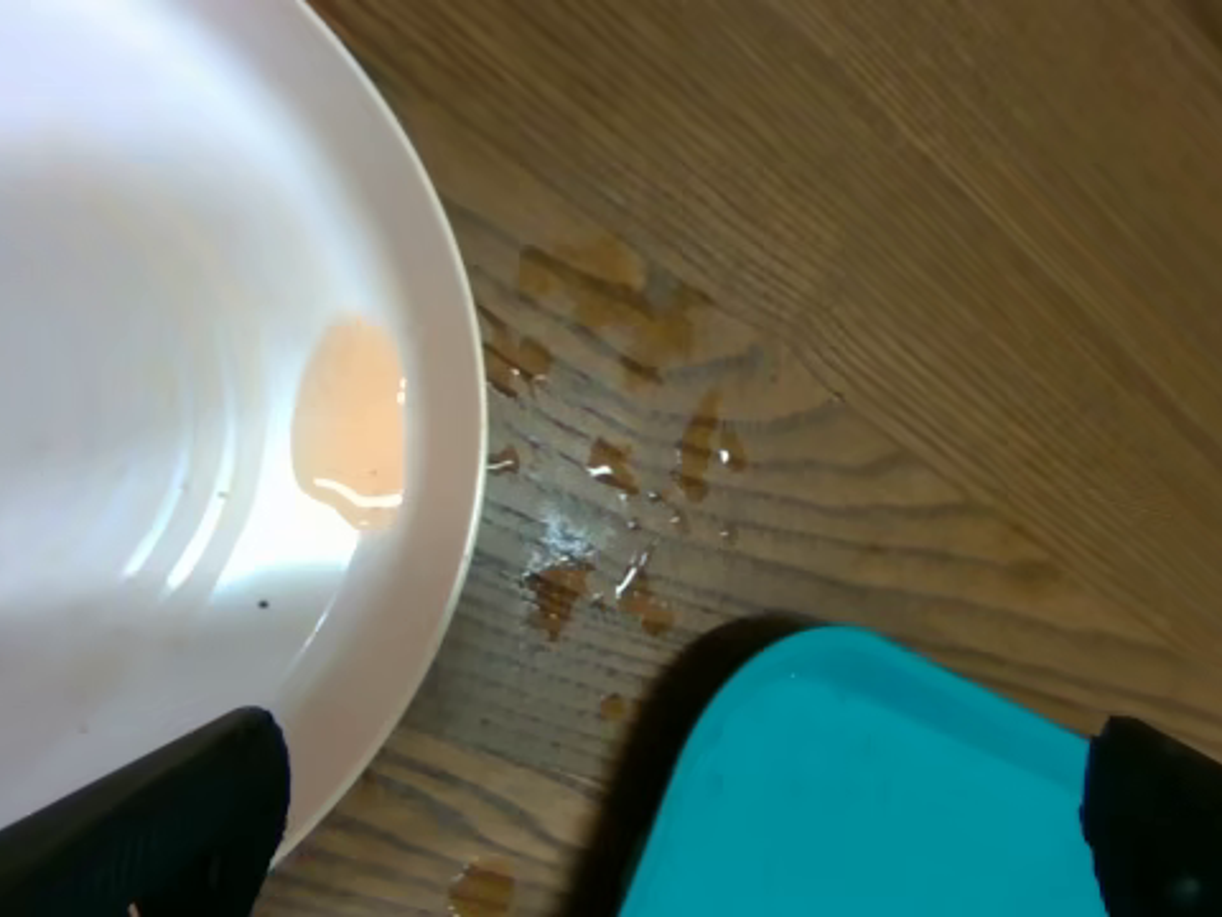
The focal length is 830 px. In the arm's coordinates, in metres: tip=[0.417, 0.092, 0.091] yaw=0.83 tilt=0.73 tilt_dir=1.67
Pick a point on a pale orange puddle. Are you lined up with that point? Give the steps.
Pale orange puddle: pixel (352, 419)
Spot straight below the gripper: (449, 639)
Gap right in the image ≈ -0.023 m
Gap up in the image ≈ 0.046 m
Image right, in the arm's axes = (cos(yaw), sin(yaw)) = (cos(0.83), sin(0.83)) = (0.675, 0.738)
Image up, in the arm's axes = (-sin(yaw), cos(yaw)) = (-0.738, 0.675)
Move = gap right × image right + gap up × image up = -0.023 × (0.675, 0.738) + 0.046 × (-0.738, 0.675) = (-0.049, 0.014) m
Target = tip + move = (0.417, 0.092) + (-0.049, 0.014) = (0.368, 0.106) m
Distance to move = √((-0.049)² + 0.014²) = 0.051 m
Lined up (within 0.02 m)? 0.051 ≥ 0.02, so no
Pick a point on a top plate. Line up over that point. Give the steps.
Top plate: pixel (75, 436)
Spot straight below the gripper: (449, 639)
Gap right in the image ≈ -0.068 m
Gap up in the image ≈ 0.040 m
Image right, in the arm's axes = (cos(yaw), sin(yaw)) = (cos(0.83), sin(0.83)) = (0.675, 0.738)
Image up, in the arm's axes = (-sin(yaw), cos(yaw)) = (-0.738, 0.675)
Move = gap right × image right + gap up × image up = -0.068 × (0.675, 0.738) + 0.040 × (-0.738, 0.675) = (-0.075, -0.023) m
Target = tip + move = (0.417, 0.092) + (-0.075, -0.023) = (0.342, 0.069) m
Distance to move = √((-0.075)² + (-0.023)²) = 0.078 m
Lined up before moving (within 0.02 m)? 0.078 ≥ 0.02, so no
